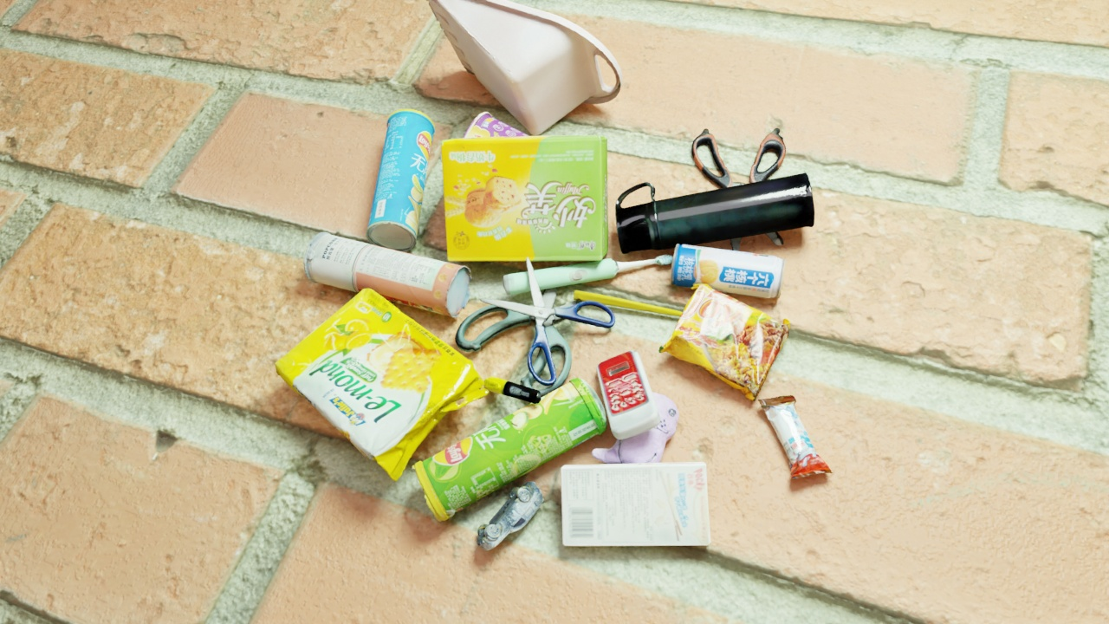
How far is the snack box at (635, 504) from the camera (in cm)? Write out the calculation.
Edge pixels: (561, 507), (708, 503)
True size across the line of sight ~ 15.7 cm
Size in pixels = sqrt((708 - 561)**2 + (507 - 503)**2) = 147 px
Focal length ~ 800 px
Distance from the camera = focal length * true size / size in pixels = 800 * 15.7 / 147 = 85.4 cm
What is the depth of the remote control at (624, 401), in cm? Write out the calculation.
Edge pixels: (616, 355), (638, 434)
True size across the line of sight ~ 9.4 cm
Size in pixels = sqrt((638 - 616)**2 + (434 - 355)**2) = 82 px
Distance from the camera = focal length * true size / size in pixels = 800 * 9.4 / 82 = 91.7 cm
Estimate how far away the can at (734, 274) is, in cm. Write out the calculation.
Edge pixels: (672, 263), (781, 279)
True size across the line of sight ~ 13.7 cm
Size in pixels = sqrt((781 - 672)**2 + (279 - 263)**2) = 110 px
Distance from the camera = focal length * true size / size in pixels = 800 * 13.7 / 110 = 99.6 cm
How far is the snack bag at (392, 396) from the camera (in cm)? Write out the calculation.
Edge pixels: (321, 323), (434, 427)
True size across the line of sight ~ 18.5 cm
Size in pixels = sqrt((434 - 321)**2 + (427 - 323)**2) = 154 px
Distance from the camera = focal length * true size / size in pixels = 800 * 18.5 / 154 = 96.1 cm
